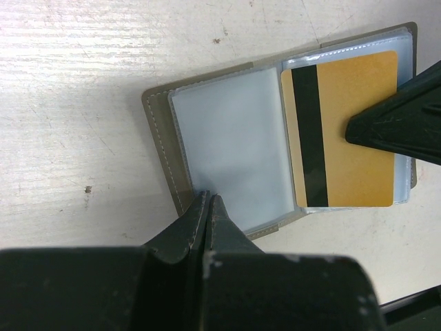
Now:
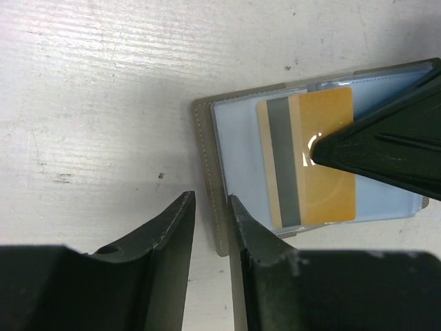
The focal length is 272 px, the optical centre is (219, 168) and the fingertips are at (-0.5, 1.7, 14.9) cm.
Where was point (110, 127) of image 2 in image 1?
[7, 142]
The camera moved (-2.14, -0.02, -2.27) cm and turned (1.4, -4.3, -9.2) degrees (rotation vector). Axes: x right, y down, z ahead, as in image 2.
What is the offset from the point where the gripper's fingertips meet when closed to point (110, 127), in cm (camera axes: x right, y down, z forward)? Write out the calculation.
Same point in image 1: (7, 142)
Lens distortion: small
Without the rotation = (7, 142) rotated by (-1.4, 4.3, 9.2) degrees = (44, 120)
Shift in x = 44 - 110 = -66 px
Pixels from centre = 44 - 219 = -175 px
Depth = (focal length * move right - pixels from centre * move ahead) / shift = (272 * (-2.14) - (-175) * (-2.27)) / (-66) = (-582.08 - 397.25) / (-66) = -979.33 / (-66) = 14.8 cm
Right of the camera = (x - centre x) * depth / focal length = (110 - 219) * 14.8 / 272 = -5.9 cm
Down from the camera = (y - centre y) * depth / focal length = (127 - 168) * 14.8 / 272 = -2.2 cm
Offset = (right, down, depth) - fingertips = (-5.9, -2.2, 14.8) - (-0.5, 1.7, 14.9) = (-5.4, -3.9, -0.1) cm
Between the fingers? no
